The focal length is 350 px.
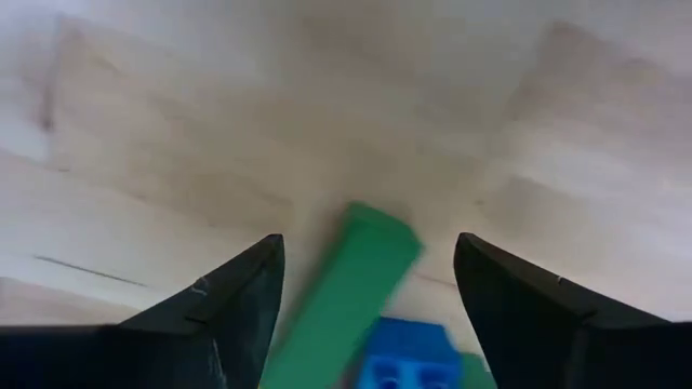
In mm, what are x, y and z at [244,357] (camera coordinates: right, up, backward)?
(-21, -34, -73)

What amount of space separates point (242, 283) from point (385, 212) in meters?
0.056

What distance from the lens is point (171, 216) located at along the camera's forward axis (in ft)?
0.374

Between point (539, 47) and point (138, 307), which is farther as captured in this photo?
point (138, 307)

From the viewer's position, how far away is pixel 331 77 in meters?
0.098

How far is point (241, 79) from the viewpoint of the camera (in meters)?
0.098

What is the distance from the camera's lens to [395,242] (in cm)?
11.0

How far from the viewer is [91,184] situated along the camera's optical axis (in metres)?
0.109

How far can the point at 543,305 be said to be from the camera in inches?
2.65

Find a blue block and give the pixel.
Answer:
(408, 354)

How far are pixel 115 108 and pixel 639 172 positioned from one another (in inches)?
6.41

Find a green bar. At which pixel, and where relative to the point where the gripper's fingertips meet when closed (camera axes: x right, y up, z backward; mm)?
[351,286], offset (-8, -13, -6)

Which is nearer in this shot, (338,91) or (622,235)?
(338,91)

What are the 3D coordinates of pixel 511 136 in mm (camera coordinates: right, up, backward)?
(51, 17, -107)

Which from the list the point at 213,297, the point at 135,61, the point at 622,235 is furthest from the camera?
the point at 622,235

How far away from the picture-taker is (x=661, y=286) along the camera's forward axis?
0.130 m

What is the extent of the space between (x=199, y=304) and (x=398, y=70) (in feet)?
0.252

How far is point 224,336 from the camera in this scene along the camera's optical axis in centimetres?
6.3
